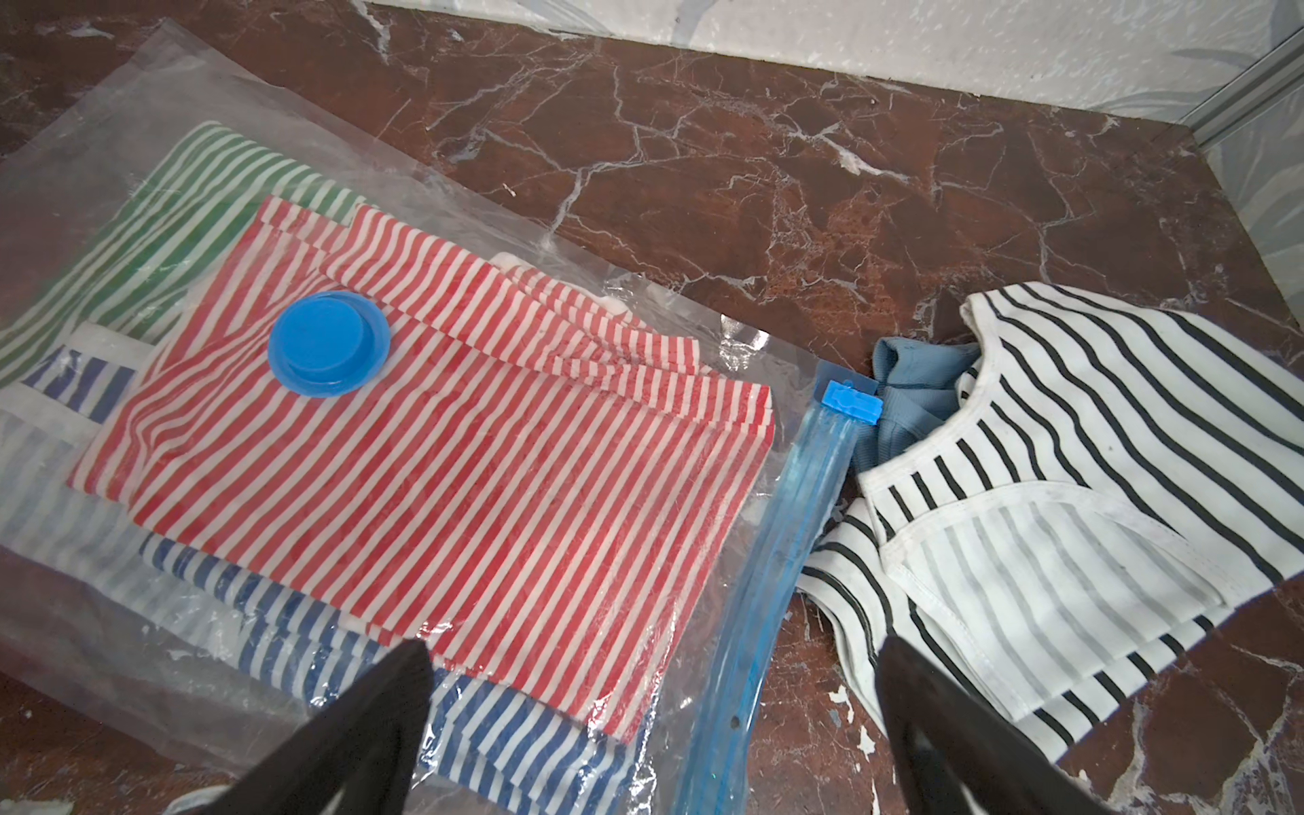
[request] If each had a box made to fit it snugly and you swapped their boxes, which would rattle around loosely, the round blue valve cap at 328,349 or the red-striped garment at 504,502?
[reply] the round blue valve cap
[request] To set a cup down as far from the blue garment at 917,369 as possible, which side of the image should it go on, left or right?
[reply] left
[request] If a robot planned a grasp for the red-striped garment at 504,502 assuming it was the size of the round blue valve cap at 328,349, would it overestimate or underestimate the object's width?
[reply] underestimate
